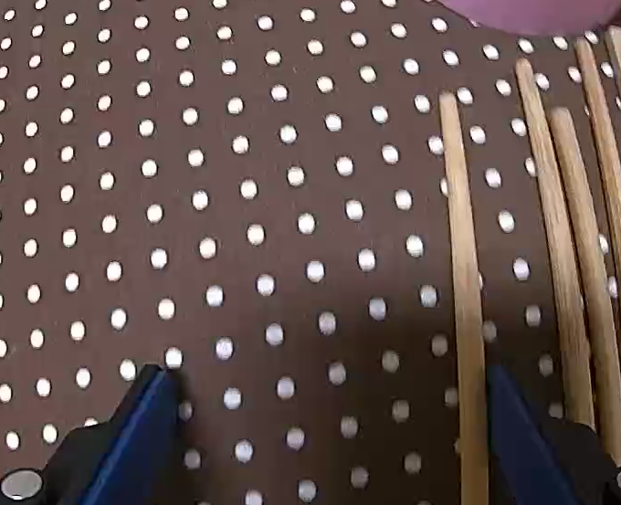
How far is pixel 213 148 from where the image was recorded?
13.6cm

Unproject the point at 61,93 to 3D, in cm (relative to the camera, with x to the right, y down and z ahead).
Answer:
(-7.0, -4.4, 14.3)

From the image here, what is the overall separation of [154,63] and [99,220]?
0.05 meters

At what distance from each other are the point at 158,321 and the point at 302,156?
52mm

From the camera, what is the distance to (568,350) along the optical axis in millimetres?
118

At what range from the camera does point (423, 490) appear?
0.11 m

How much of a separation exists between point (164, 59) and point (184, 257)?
5.6 centimetres

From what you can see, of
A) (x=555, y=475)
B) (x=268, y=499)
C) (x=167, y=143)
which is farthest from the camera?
(x=167, y=143)

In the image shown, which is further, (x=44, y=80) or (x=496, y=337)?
(x=44, y=80)

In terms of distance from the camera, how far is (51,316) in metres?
0.13

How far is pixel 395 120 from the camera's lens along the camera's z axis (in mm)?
136

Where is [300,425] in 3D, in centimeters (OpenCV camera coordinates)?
(-0.2, 3.7, 11.8)

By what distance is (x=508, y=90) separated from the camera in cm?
13.9

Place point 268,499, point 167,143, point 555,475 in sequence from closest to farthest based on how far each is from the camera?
point 555,475 < point 268,499 < point 167,143

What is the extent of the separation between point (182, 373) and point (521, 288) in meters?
0.08

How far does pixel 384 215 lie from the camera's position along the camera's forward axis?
13.0cm

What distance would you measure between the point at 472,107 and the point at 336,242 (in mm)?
50

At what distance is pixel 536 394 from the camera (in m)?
0.12

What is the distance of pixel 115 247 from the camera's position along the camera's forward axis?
13.0 centimetres

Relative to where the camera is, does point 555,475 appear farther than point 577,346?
No

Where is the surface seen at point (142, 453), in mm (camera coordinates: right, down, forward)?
(-31, 37, 96)

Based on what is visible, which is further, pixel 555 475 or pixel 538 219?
pixel 538 219

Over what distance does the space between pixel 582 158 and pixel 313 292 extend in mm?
77
